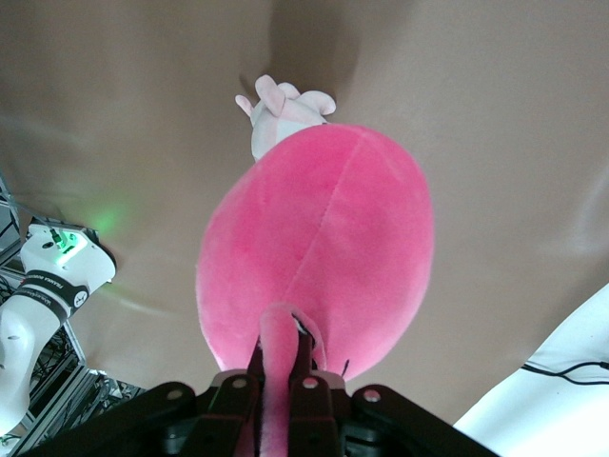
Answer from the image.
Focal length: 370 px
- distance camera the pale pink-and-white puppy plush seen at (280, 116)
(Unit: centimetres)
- 38.8 centimetres.
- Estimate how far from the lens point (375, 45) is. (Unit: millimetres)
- 451 millimetres.
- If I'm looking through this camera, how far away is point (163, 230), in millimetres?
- 775 millimetres.
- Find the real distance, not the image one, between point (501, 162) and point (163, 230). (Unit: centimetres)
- 63.9 centimetres.
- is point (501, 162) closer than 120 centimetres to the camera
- Yep.
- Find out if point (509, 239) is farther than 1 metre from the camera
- Nope.
